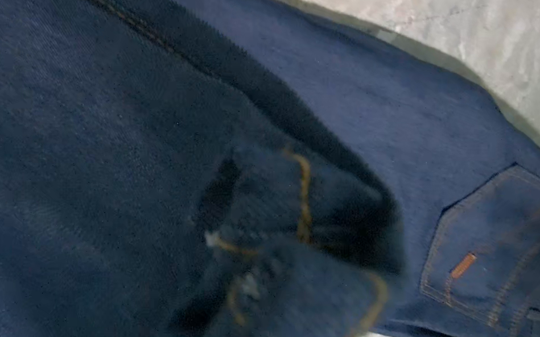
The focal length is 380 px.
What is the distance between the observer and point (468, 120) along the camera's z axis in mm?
374

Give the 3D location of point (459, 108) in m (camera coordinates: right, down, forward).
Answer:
(0.156, -0.048, 0.364)

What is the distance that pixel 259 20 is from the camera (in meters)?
0.259

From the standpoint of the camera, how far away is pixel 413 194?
382 millimetres

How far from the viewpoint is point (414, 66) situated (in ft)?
1.082

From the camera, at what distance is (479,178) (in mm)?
408

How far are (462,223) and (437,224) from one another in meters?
0.030

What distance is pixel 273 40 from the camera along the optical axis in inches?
10.54

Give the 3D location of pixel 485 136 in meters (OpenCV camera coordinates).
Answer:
(0.188, -0.028, 0.389)

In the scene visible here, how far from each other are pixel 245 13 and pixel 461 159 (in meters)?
0.248

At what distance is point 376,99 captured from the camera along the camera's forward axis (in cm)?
32.6

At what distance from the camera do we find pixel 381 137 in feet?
1.122

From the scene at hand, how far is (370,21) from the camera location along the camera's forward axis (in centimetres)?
30.8

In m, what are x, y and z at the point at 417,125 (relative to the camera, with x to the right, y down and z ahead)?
(0.120, -0.034, 0.354)

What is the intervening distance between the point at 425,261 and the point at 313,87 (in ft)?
0.761
